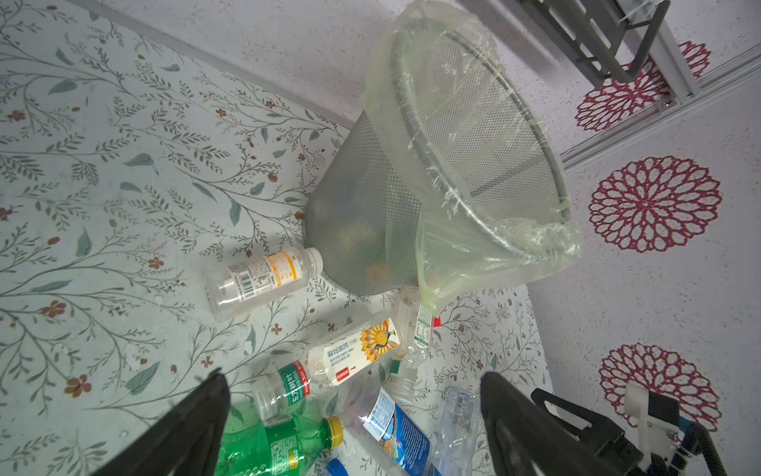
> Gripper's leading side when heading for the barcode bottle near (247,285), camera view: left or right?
Left.
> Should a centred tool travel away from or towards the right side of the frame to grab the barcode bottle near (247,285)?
Away from.
